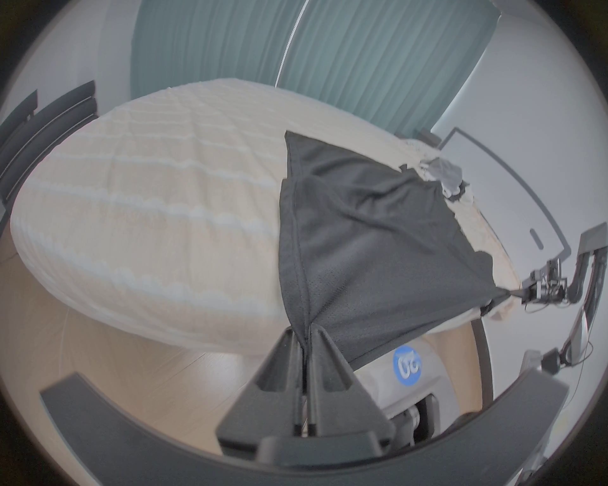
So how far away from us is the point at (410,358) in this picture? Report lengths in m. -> 0.292 m or so.
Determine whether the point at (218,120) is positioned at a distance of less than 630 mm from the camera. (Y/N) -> Y
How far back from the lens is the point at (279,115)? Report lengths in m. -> 0.412 m from the camera.
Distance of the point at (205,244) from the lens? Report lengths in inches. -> Around 5.1 in.
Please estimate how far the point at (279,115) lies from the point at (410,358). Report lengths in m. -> Roughly 0.739 m.
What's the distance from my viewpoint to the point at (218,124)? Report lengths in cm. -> Approximately 26.5 cm.
